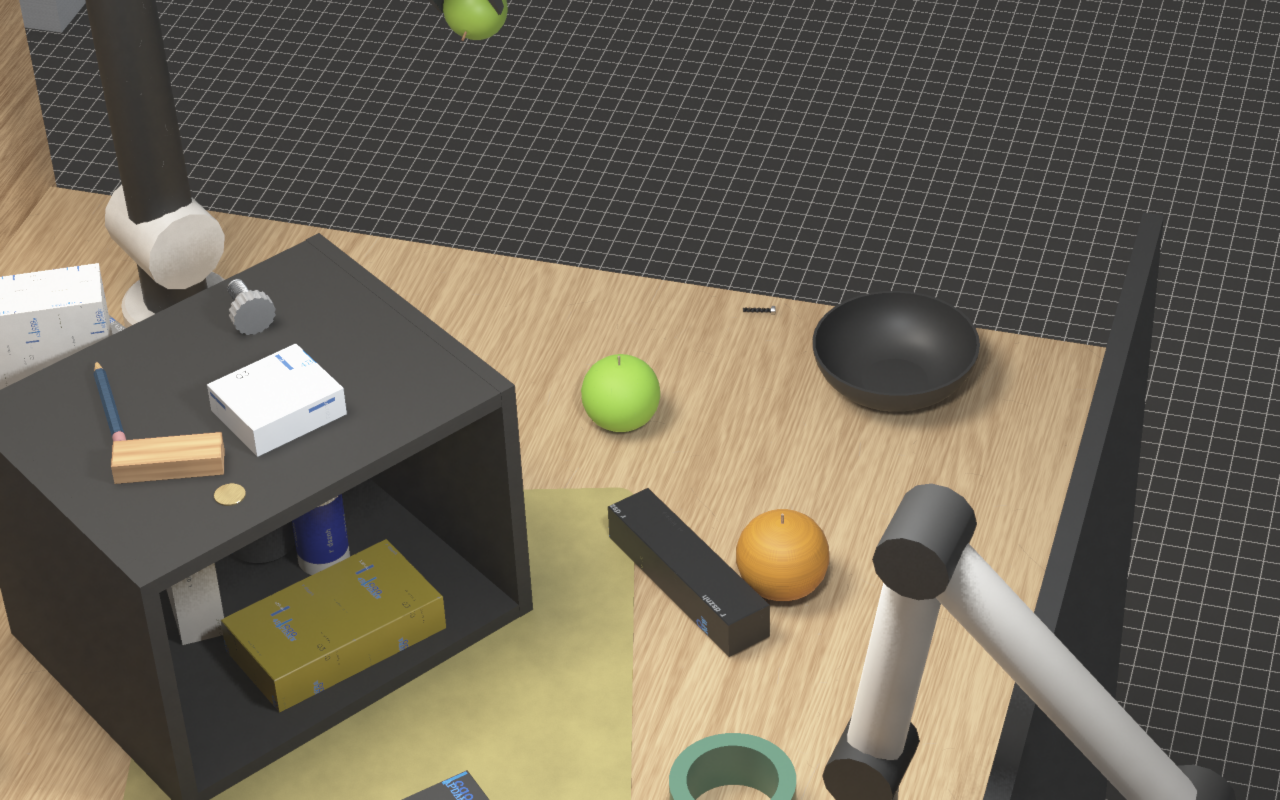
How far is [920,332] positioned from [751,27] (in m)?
2.020

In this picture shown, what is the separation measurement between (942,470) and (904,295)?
0.214 metres

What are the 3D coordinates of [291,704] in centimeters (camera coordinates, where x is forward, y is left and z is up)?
(250.7, 30.1, -26.3)

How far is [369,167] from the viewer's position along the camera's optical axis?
14.912ft

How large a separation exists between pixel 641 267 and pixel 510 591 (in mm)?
1769

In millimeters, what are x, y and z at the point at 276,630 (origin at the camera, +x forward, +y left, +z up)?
(2525, 316, -200)

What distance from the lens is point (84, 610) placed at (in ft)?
7.906

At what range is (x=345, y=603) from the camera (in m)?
2.548

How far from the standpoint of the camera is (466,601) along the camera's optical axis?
2.602 metres

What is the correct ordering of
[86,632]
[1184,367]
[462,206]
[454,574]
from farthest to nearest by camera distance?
[462,206] > [1184,367] > [454,574] > [86,632]

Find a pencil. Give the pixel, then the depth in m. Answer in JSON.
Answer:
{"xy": [108, 403], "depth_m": 2.430}

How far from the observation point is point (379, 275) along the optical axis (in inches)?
118.31

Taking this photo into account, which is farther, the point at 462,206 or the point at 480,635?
the point at 462,206

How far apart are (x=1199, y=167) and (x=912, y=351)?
1.731 m

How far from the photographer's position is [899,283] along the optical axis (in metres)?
4.272

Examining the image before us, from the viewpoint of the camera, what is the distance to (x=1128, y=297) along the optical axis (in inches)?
105.28

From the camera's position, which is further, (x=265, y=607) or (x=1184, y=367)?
(x=1184, y=367)

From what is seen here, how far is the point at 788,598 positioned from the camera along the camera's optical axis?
2585 millimetres
